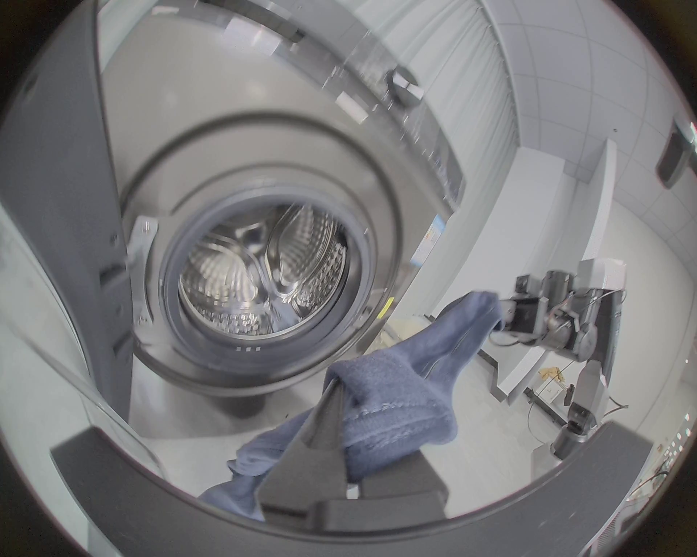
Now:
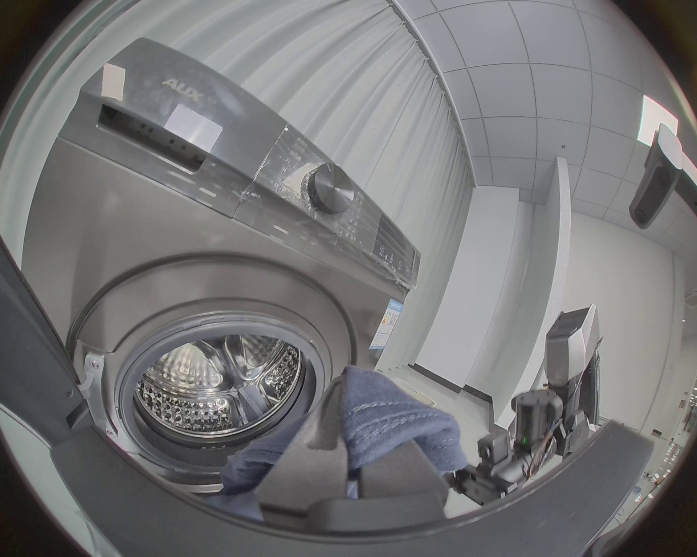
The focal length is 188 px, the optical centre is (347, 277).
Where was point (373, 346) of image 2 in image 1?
[413, 260]
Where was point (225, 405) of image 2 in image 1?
[258, 319]
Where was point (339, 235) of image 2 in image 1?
[405, 132]
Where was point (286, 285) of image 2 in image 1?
[354, 166]
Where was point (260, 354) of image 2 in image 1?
[298, 268]
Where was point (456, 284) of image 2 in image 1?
[485, 243]
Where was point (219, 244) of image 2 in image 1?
[305, 109]
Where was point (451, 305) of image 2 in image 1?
[476, 263]
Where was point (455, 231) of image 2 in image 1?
[493, 188]
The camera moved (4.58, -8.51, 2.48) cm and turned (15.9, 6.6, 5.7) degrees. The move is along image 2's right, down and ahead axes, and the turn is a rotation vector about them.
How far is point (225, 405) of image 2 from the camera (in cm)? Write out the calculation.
Same point in image 1: (258, 319)
Lens distortion: too large to triangulate
Depth ≈ 43.1 cm
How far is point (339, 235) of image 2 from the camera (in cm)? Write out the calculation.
Same point in image 1: (405, 132)
Lens distortion: too large to triangulate
Depth ≈ 23.5 cm
